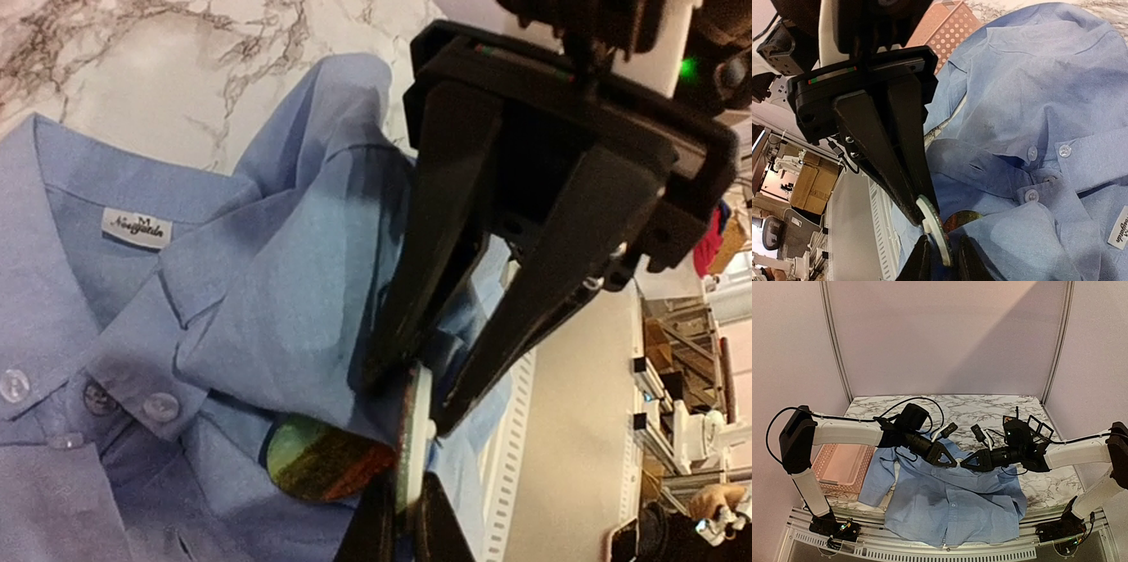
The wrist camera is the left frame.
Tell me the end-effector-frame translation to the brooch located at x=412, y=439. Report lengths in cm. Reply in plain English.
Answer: Roughly 0.2 centimetres to the right, 2.2 centimetres up and 0.2 centimetres back.
